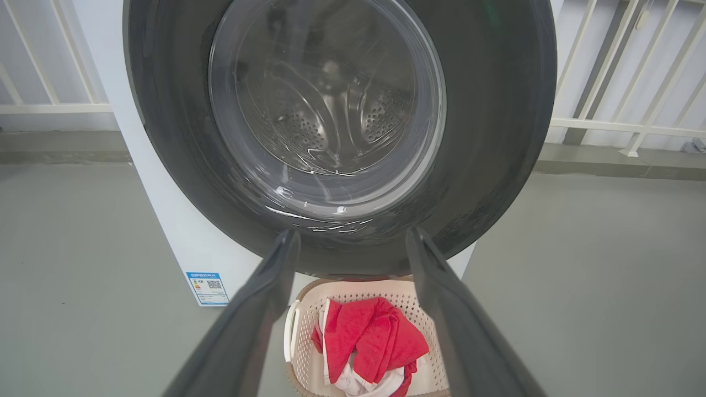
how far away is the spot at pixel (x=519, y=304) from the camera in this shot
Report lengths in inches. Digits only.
28.2
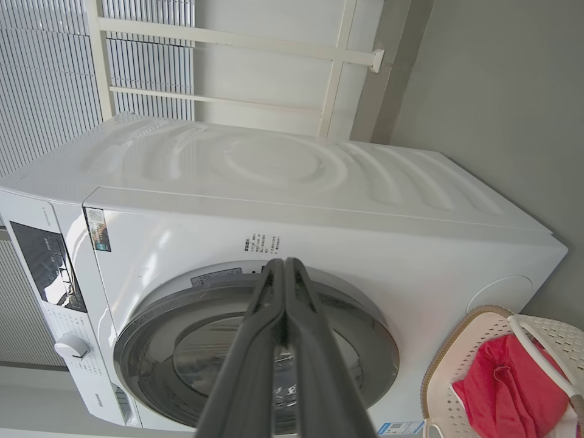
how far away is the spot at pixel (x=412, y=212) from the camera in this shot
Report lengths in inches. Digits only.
19.3
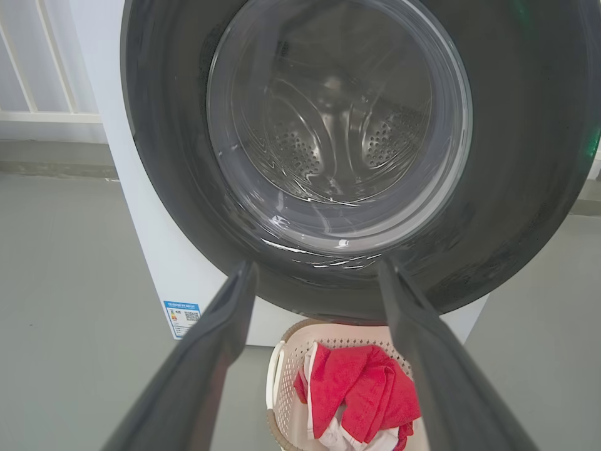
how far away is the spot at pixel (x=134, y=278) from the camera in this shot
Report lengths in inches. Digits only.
35.0
